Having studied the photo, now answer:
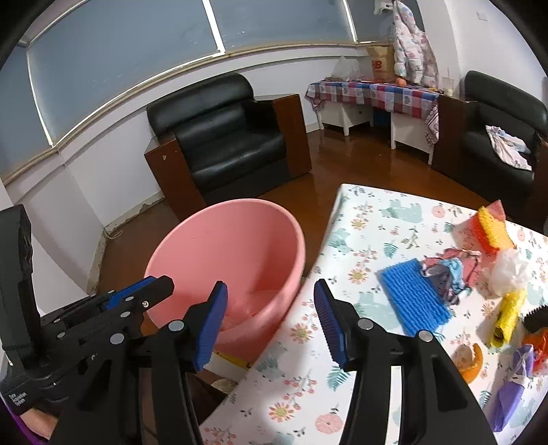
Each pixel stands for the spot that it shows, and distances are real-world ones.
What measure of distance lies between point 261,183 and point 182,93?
940mm

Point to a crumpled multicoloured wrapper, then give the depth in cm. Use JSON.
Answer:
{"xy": [445, 270], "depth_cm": 15.9}

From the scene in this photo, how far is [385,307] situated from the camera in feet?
0.625

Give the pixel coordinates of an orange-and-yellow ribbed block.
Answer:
[490,229]

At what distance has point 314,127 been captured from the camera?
202.4 cm

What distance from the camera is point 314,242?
3.065 ft

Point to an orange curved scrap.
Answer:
(477,361)

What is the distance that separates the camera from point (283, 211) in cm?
27.8

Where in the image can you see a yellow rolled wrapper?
(507, 318)

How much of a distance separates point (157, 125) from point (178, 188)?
63.4 centimetres

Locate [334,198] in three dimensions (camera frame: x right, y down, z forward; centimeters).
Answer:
(34.7, -19.1, 113.7)

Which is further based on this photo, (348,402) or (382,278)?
(382,278)

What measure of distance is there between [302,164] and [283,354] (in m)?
1.258

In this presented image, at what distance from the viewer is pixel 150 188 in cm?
158.2

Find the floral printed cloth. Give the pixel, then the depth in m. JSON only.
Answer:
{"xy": [360, 226], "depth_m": 0.276}

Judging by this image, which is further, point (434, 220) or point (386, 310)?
point (434, 220)

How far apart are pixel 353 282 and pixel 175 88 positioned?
1.719 metres

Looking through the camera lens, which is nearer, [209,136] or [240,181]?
[240,181]

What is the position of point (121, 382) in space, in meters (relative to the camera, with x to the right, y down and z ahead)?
(-0.049, 0.049, 0.042)

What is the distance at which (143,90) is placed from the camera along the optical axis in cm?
108.4

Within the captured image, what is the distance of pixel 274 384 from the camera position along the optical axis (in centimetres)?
15.8

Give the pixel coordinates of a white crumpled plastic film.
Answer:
(510, 267)

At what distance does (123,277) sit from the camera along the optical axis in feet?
3.459
